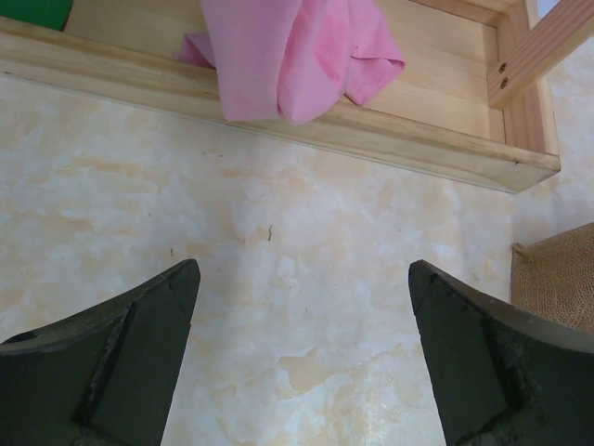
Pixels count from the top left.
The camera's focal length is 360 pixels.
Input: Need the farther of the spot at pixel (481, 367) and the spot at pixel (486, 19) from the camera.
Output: spot at pixel (486, 19)
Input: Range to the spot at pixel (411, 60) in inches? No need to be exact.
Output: 15
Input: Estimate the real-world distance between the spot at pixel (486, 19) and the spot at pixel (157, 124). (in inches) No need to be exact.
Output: 16
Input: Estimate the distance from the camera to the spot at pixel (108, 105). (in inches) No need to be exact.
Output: 12
